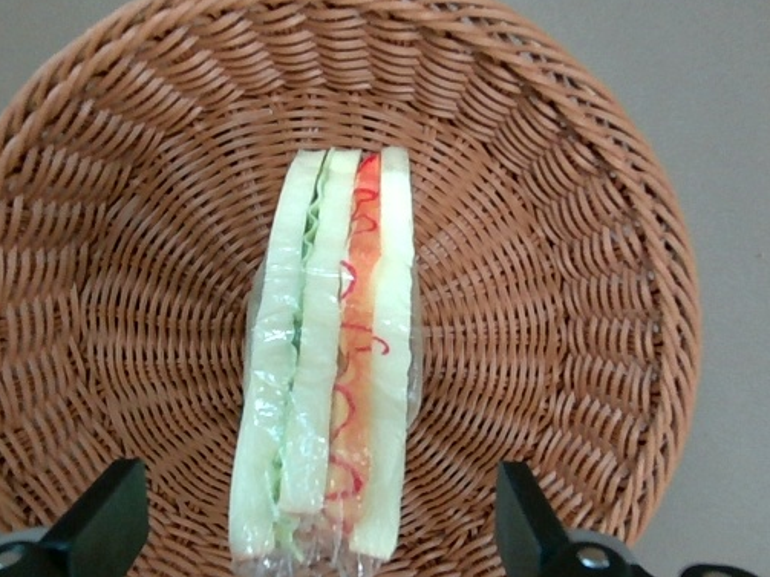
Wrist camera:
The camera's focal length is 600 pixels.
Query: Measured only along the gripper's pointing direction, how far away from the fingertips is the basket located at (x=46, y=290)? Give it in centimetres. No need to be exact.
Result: 9
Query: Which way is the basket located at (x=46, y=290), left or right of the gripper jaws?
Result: left
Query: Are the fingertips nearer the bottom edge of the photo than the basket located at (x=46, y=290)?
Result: Yes
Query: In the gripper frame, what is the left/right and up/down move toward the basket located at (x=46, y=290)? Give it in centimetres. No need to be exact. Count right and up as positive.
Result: (-12, 3)
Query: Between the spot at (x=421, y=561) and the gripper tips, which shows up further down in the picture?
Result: The spot at (x=421, y=561)
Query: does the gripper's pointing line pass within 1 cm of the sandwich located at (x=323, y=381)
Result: No
